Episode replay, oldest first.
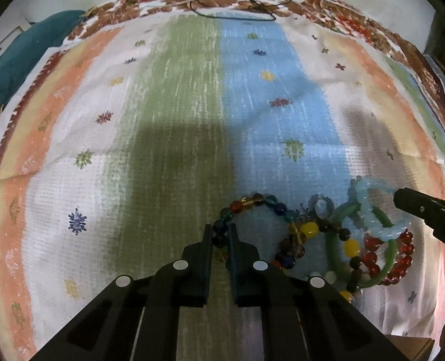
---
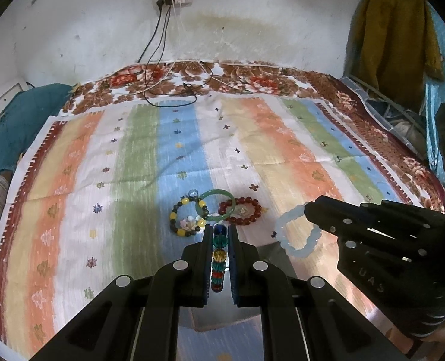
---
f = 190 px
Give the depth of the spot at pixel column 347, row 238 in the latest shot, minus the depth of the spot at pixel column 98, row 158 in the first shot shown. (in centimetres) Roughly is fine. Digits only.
-5
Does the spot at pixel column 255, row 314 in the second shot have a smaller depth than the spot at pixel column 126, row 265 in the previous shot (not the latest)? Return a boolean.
False
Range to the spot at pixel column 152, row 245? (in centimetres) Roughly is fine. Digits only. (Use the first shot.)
12
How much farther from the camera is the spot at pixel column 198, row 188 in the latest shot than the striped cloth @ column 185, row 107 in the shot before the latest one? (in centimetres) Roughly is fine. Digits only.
21
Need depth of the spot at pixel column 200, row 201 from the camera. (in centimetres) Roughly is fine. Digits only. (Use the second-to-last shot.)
13
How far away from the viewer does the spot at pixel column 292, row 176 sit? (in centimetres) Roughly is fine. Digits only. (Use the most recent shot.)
42
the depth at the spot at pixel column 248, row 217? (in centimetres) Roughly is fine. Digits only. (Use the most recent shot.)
34
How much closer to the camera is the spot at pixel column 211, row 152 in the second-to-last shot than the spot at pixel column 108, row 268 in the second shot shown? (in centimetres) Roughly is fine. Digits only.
9
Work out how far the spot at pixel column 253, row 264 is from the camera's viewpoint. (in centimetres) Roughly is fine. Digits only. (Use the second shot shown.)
8
